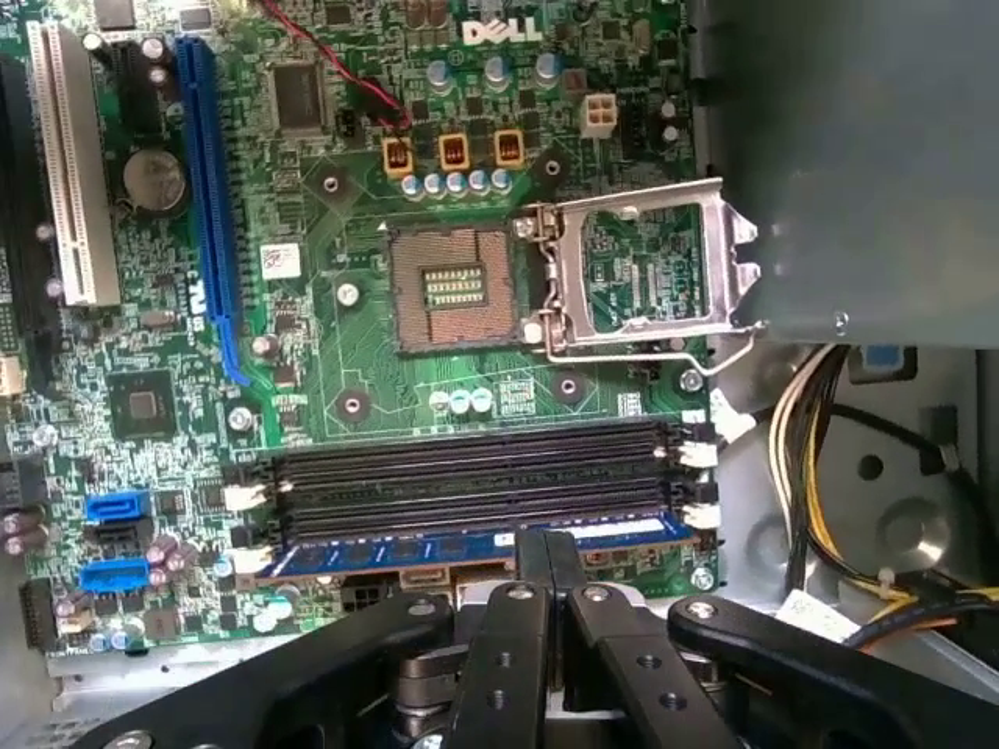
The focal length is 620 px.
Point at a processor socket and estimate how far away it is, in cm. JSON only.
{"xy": [455, 287], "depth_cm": 21.1}
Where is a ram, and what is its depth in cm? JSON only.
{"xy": [392, 550], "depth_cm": 20.0}
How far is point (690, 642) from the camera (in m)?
0.105
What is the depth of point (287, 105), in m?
0.203
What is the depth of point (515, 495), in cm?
21.2
